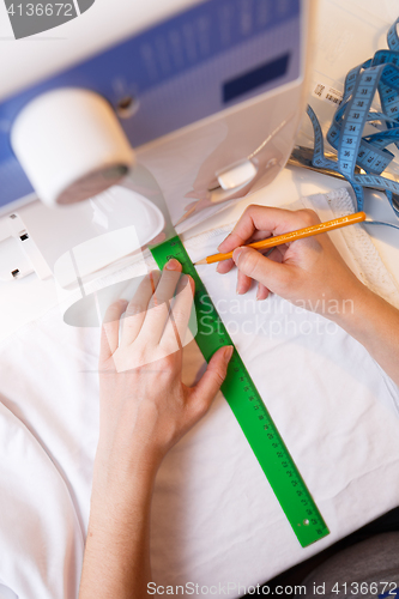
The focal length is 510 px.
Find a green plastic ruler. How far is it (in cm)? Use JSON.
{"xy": [249, 409], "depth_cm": 48.3}
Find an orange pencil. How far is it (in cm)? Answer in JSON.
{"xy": [292, 236], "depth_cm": 45.9}
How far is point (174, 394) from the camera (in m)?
0.466
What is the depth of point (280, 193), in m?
0.535
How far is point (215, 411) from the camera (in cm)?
48.2
